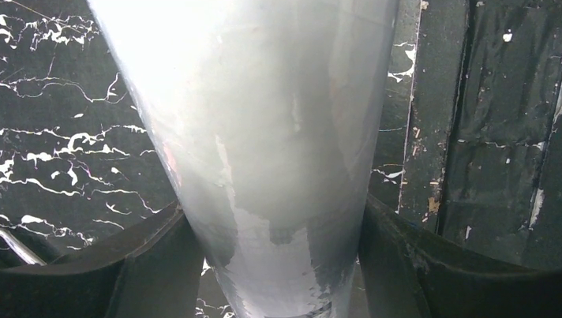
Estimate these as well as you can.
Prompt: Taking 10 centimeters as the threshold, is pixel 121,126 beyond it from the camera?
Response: yes

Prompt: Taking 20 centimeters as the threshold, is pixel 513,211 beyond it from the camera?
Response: yes

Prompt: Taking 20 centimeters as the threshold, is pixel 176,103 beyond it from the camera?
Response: no

